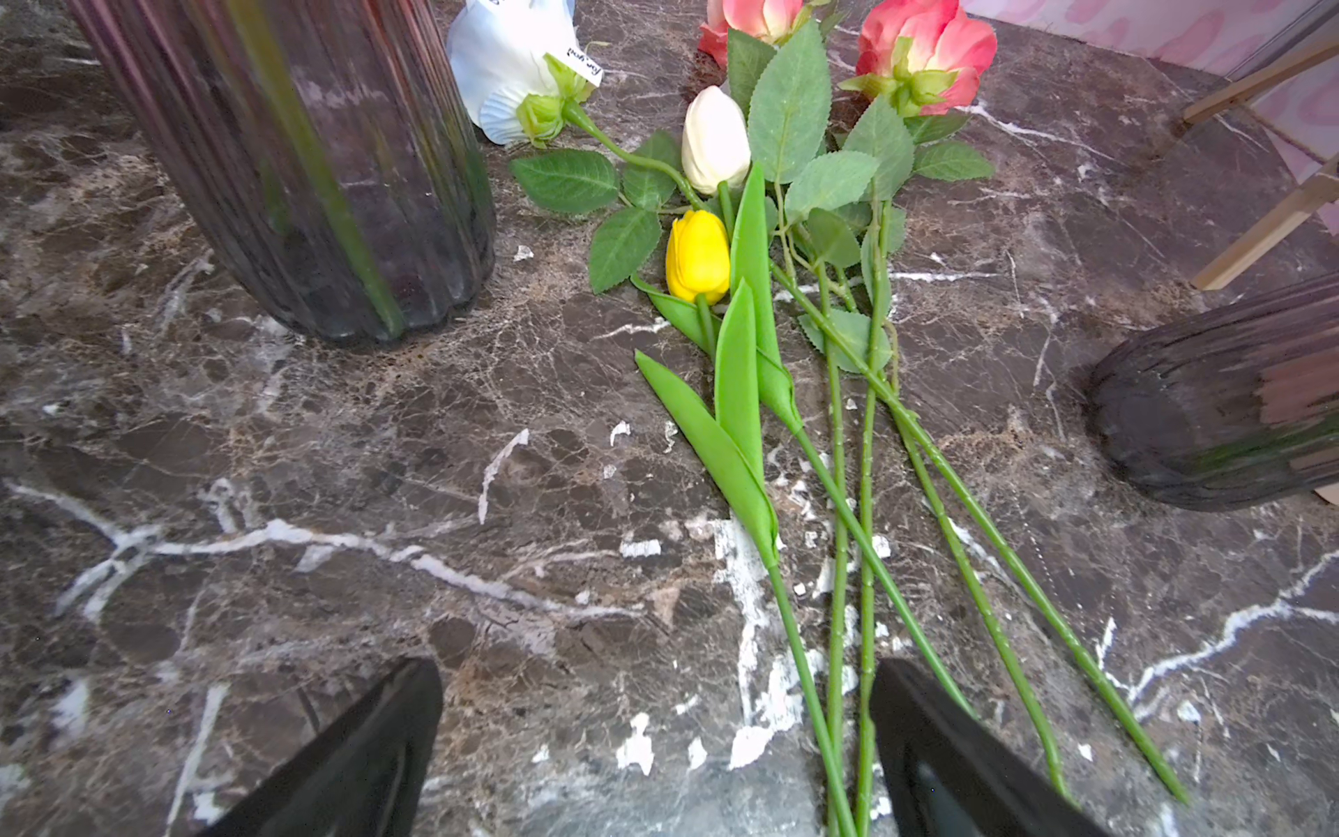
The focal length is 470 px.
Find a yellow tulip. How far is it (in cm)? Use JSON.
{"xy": [699, 248], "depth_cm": 23.4}
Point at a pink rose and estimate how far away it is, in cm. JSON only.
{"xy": [932, 77], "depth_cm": 29.3}
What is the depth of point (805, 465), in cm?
23.6
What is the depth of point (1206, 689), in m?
0.245
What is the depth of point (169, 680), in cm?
15.7
